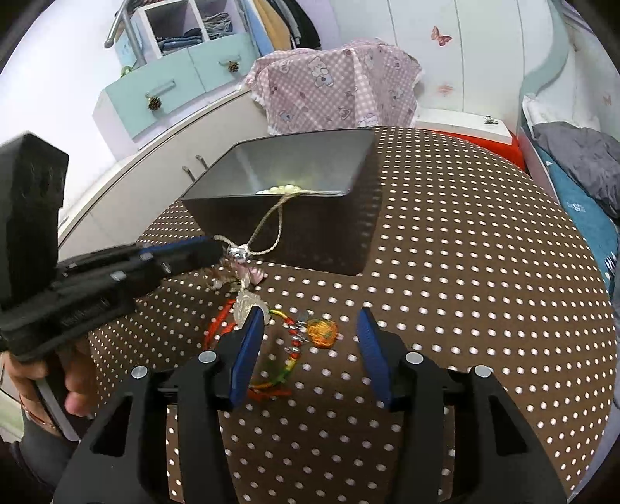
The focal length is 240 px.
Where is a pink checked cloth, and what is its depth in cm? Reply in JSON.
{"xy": [341, 85], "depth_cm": 70.6}
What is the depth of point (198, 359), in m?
0.072
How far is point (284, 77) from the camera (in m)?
0.782
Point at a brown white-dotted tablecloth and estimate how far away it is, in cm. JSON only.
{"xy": [465, 291], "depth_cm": 13.1}
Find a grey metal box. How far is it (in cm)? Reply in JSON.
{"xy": [232, 170], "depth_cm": 22.2}
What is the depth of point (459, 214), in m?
0.172
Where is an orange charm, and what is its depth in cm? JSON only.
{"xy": [321, 331], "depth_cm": 13.5}
